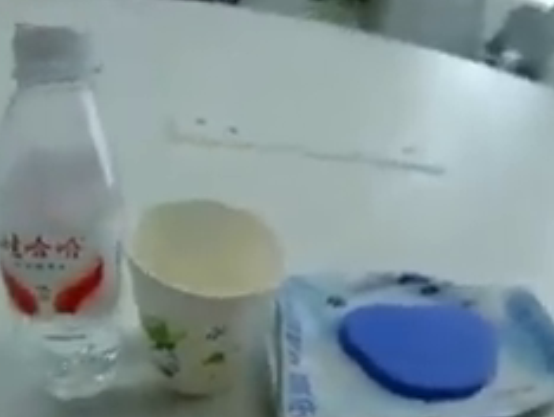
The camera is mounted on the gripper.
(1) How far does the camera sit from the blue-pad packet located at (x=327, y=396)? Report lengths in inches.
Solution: 10.3 inches
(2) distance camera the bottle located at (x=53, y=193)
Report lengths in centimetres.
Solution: 15.0 centimetres
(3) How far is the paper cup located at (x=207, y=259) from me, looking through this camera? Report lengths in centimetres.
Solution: 24.3 centimetres
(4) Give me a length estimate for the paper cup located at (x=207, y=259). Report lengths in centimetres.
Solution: 9.6 centimetres
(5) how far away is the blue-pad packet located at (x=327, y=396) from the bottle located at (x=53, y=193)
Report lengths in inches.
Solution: 6.8 inches
